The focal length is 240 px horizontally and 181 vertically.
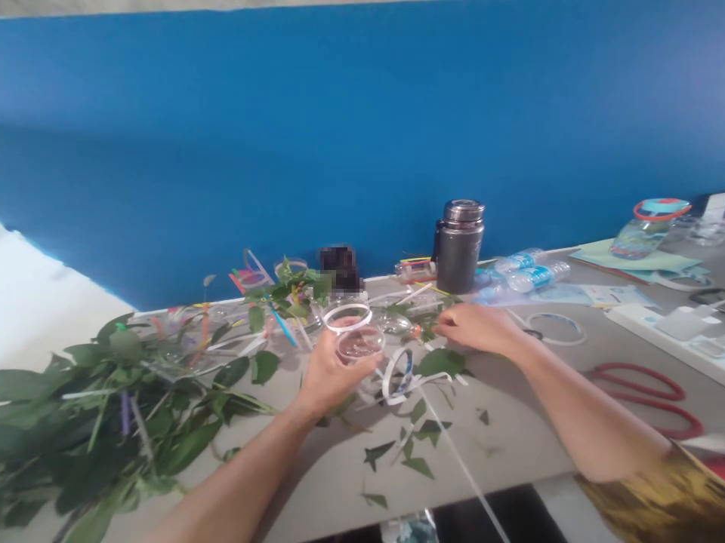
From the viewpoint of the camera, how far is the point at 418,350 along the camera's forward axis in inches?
16.15

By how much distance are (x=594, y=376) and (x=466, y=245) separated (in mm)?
327

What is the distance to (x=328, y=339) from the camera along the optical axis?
0.30 meters

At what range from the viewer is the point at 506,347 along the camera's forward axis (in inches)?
10.66

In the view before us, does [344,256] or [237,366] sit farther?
[344,256]

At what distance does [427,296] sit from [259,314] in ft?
0.95

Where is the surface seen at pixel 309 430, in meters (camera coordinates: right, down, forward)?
(-0.057, 0.227, 0.263)

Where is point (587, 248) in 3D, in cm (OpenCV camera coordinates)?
(64.4, -8.6, 63.7)

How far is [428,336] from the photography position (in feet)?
1.40

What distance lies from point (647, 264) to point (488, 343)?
614 millimetres

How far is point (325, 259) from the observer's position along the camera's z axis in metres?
0.56

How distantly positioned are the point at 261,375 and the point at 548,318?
53.3cm

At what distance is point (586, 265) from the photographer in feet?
1.88

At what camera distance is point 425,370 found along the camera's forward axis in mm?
368

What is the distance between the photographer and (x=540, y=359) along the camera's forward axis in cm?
25.2

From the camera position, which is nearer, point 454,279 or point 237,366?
point 237,366

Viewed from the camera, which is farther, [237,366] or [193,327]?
[193,327]

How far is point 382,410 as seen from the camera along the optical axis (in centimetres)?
33.0

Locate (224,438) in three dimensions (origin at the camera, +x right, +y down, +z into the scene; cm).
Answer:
(-18.0, 29.3, 33.1)

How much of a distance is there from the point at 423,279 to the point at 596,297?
36.8 centimetres

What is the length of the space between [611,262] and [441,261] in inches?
18.70
